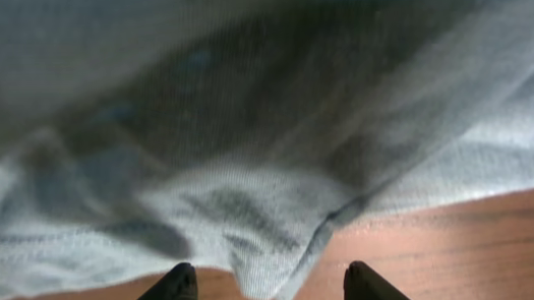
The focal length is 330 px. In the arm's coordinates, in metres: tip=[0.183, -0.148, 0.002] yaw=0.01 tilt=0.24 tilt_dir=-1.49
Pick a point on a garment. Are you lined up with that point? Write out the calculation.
Garment: pixel (188, 117)
Going straight down, the gripper lands at: (267, 272)
Offset right in the picture ≈ -0.018 m
Offset up in the picture ≈ 0.049 m
Picture right, in the arm's axes = (cos(yaw), sin(yaw)) = (cos(0.01), sin(0.01)) = (1.000, 0.010)
Picture up, in the arm's axes = (-sin(yaw), cos(yaw)) = (-0.010, 1.000)
Move = offset right × picture right + offset up × picture up = -0.018 × (1.000, 0.010) + 0.049 × (-0.010, 1.000) = (-0.018, 0.049) m
Goal = tip + move = (0.183, -0.148) + (-0.018, 0.049) = (0.165, -0.099) m
Distance to move = √((-0.018)² + 0.049²) = 0.052 m
Lined up (within 0.02 m)? 0.052 ≥ 0.02, so no
